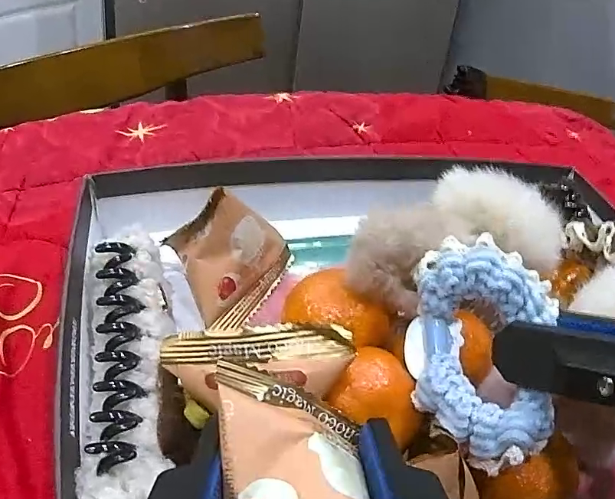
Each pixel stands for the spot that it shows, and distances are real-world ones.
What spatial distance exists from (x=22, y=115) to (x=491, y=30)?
1.151 metres

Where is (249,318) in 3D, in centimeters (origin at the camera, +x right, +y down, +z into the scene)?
(-2.3, 2.7, 18.4)

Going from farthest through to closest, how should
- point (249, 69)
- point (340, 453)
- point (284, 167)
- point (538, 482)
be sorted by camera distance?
point (249, 69) > point (284, 167) > point (538, 482) > point (340, 453)

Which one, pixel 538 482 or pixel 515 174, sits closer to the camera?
pixel 538 482

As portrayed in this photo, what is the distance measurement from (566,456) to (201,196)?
0.195 metres

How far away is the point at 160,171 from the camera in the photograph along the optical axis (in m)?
0.216

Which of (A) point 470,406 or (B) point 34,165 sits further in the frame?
(B) point 34,165

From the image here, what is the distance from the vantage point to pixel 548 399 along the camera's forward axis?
0.405 feet

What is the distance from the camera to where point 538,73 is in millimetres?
1024

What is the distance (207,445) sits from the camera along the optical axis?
0.098m

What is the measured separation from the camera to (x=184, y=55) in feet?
1.952

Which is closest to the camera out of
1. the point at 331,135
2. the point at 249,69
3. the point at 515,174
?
the point at 515,174

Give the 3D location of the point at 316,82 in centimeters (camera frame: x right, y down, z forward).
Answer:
(2.6, -44.4, 118.7)

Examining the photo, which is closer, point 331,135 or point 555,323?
point 555,323

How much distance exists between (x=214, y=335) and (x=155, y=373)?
2.6cm

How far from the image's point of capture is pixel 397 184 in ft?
0.860

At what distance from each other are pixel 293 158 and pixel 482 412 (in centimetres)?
15.5

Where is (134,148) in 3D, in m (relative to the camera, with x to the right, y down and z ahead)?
(-0.120, -0.073, 0.308)

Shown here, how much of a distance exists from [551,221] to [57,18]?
1.482 meters

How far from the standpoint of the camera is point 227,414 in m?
0.099

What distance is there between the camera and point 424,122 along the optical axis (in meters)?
0.393

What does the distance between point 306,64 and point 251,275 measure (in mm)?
1075

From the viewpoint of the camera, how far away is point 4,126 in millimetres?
483
